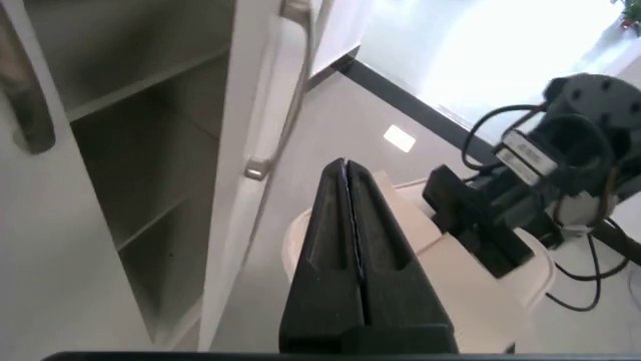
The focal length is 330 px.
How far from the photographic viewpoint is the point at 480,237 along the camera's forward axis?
0.903ft

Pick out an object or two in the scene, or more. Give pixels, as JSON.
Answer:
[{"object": "ajar door", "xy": [240, 149]}]
